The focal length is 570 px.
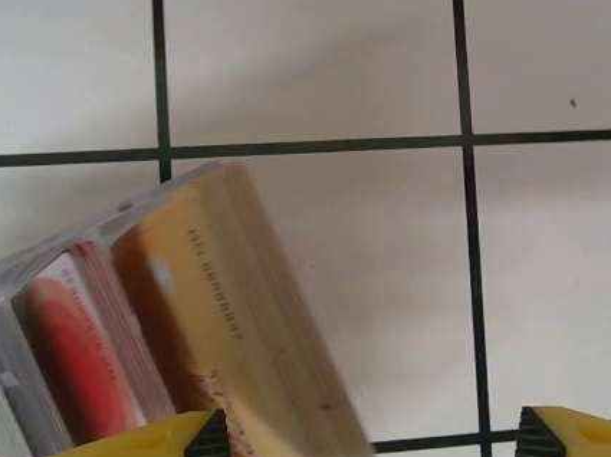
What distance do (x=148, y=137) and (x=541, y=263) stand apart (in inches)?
5.37

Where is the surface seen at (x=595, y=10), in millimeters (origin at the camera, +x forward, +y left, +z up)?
(188, -101, 76)

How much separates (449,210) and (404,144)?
0.027 metres

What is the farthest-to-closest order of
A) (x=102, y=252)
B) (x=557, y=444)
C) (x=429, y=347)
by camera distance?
(x=429, y=347) > (x=102, y=252) > (x=557, y=444)

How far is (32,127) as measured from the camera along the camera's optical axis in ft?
0.619

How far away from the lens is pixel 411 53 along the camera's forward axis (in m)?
0.188

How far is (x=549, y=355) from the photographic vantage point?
18.5cm

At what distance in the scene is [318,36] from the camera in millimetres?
189

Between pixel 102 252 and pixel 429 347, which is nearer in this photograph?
pixel 102 252

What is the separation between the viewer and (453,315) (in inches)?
7.31

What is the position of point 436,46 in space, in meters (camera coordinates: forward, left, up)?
(0.188, -0.044, 0.061)

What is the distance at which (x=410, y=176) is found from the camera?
187 mm

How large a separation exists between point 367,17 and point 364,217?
0.067 m

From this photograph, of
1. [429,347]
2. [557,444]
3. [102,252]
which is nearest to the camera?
[557,444]

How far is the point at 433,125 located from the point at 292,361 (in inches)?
4.17

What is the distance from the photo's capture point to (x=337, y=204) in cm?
18.7

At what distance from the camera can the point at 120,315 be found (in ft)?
0.414

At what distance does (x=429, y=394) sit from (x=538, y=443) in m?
0.106

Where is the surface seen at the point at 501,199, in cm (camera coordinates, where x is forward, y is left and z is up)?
(18.7, -6.6, 1.0)

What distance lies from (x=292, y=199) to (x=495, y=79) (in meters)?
0.080

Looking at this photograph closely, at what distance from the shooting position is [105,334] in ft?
0.418

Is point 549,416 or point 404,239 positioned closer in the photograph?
point 549,416
